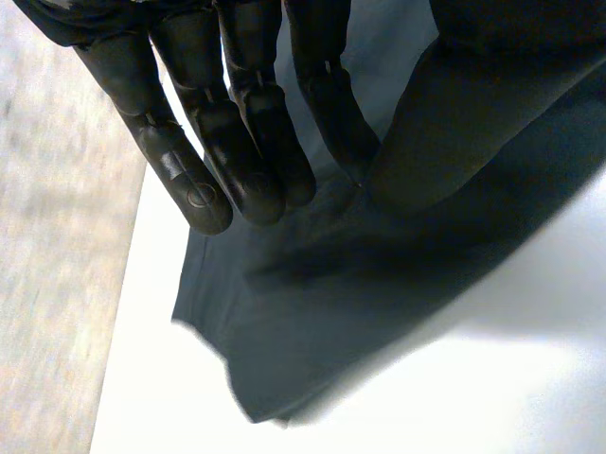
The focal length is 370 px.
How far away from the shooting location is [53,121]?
1.509 feet

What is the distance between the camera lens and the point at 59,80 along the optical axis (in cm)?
47.7

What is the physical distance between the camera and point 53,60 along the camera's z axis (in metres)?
0.477
